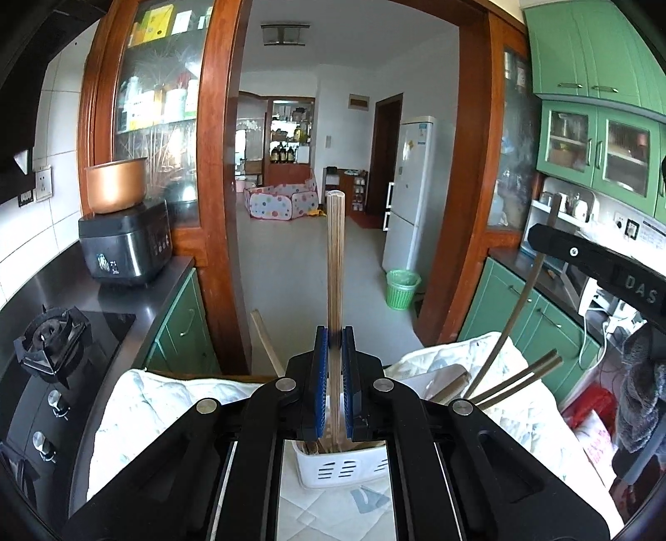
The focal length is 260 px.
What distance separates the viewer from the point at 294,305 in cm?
192.4

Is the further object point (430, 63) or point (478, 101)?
point (430, 63)

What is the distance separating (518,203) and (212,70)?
157.3cm

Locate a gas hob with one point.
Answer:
(50, 341)

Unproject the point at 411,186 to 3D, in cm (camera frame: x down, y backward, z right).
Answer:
(-64.2, -186.2, 58.3)

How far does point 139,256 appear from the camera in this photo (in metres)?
0.565

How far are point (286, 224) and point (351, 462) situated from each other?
3.572 meters

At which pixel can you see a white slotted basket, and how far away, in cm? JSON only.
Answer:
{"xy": [341, 470], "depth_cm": 19.8}

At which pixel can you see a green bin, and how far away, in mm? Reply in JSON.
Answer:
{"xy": [402, 289], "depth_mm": 1850}

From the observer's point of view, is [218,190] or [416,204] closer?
[218,190]

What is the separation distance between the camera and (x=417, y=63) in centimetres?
224.2

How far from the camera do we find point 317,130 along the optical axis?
12.443 feet

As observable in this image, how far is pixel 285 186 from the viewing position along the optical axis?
413.2cm

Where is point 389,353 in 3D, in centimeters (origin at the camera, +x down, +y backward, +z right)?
(53.1, -154.3, 33.9)

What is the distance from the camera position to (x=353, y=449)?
0.176 metres

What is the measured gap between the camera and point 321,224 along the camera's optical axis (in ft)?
12.050

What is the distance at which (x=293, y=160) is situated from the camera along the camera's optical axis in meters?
4.361

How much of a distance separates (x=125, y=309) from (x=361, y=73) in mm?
4539

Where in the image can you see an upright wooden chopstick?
(335, 258)

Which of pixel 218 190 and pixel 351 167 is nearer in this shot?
pixel 218 190

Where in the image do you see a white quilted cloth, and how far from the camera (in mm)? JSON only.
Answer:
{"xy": [158, 400], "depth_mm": 297}

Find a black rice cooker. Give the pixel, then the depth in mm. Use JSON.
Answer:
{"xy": [125, 246], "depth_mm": 525}

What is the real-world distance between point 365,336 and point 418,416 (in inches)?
66.00
